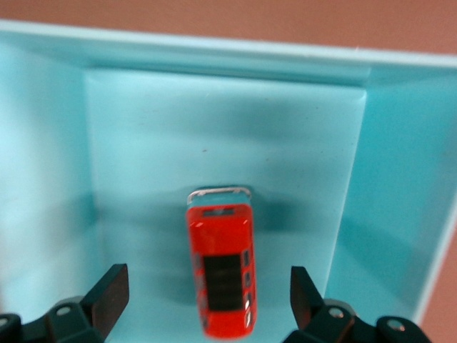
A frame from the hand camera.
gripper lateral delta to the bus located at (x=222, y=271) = right by 0.006 m
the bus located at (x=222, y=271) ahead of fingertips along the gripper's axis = 0.032 m
